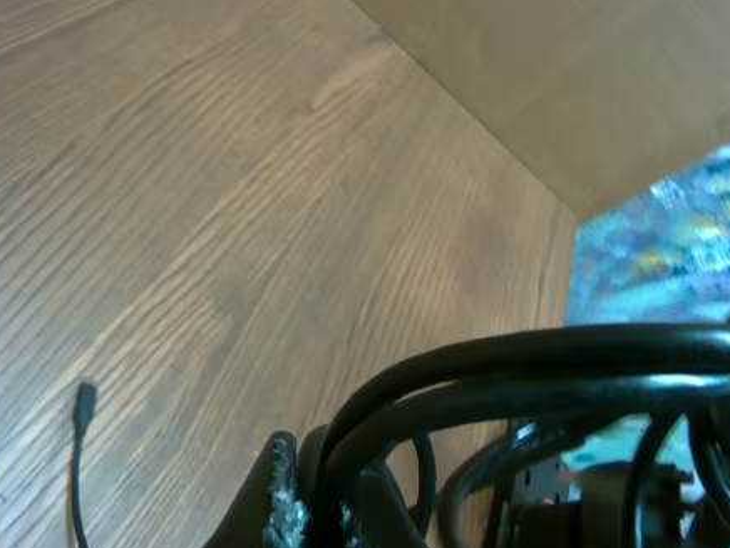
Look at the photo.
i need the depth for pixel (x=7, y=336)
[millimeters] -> 335 mm or so.
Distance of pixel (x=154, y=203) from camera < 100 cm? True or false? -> True.
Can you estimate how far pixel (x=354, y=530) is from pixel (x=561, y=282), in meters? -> It's about 0.748 m.
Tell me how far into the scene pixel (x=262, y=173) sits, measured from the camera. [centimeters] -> Maybe 52.7 cm.
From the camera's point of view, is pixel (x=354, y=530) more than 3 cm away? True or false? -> True.
